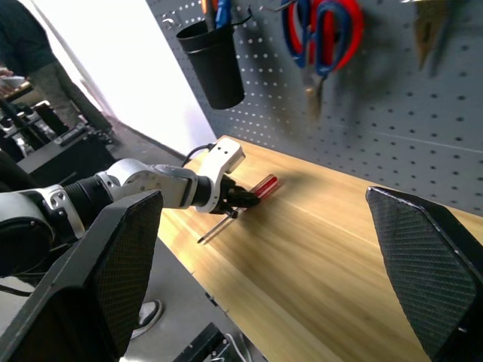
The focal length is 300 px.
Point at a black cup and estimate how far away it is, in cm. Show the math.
Position in the image: (210, 50)
Edge pixels: (196, 73), (235, 54)
Apparent size = sqrt((235 - 196)^2 + (73 - 54)^2) = 43 px
Physical size: about 6.2 cm
Distance = focal length * physical size / apparent size = 300 * 6.2 / 43 = 43.3 cm
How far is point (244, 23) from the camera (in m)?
0.42
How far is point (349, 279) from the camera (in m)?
0.37
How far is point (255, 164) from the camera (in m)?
0.63
